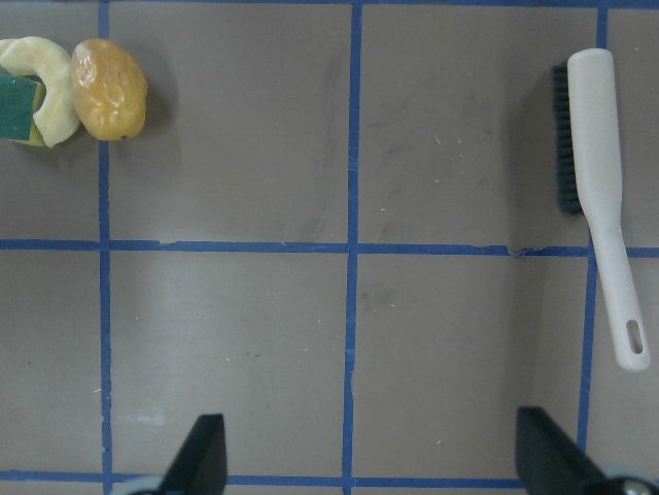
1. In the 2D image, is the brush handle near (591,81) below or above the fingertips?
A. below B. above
B
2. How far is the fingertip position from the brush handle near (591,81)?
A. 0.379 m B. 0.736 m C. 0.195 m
A
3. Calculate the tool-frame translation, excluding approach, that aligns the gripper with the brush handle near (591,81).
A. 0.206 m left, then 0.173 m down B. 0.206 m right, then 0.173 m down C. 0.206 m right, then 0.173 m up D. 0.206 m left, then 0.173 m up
C
